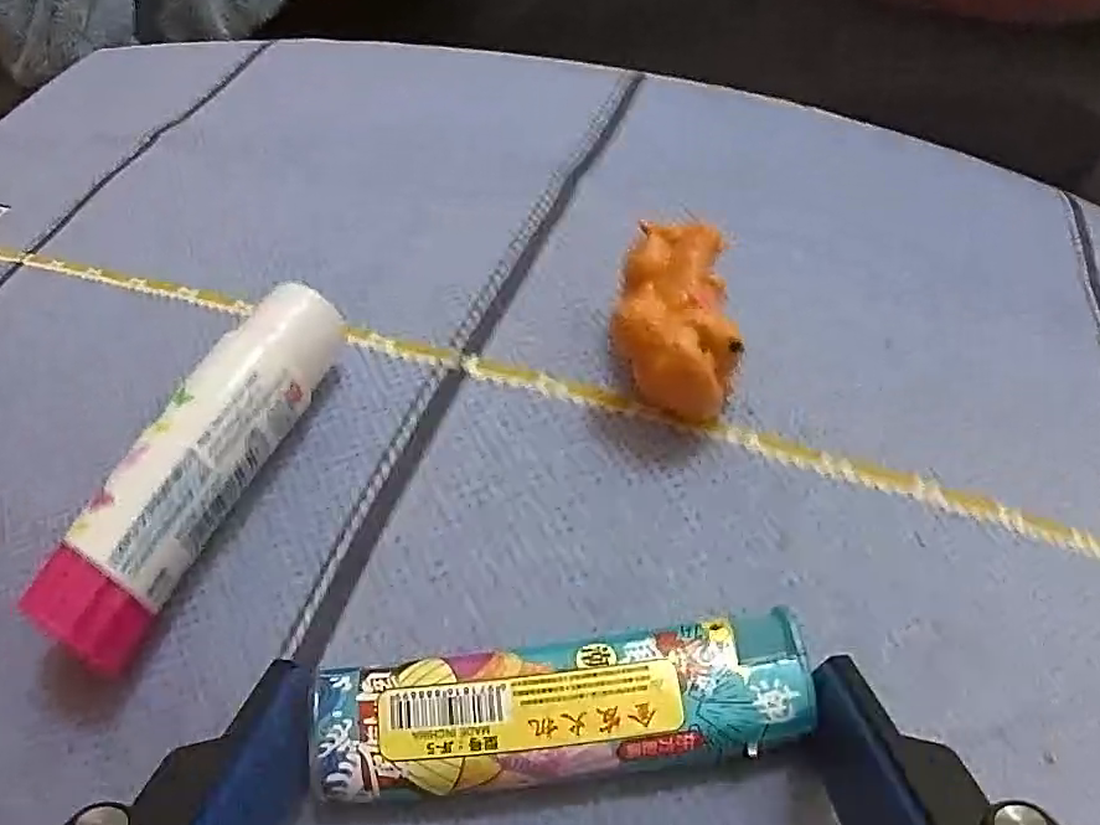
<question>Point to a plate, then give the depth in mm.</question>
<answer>The camera can't see the plate from here.</answer>
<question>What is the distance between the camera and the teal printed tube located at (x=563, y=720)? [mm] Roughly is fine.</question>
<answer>107 millimeters from the camera.</answer>
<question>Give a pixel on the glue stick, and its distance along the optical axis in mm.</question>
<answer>(x=191, y=472), 124 millimeters</answer>
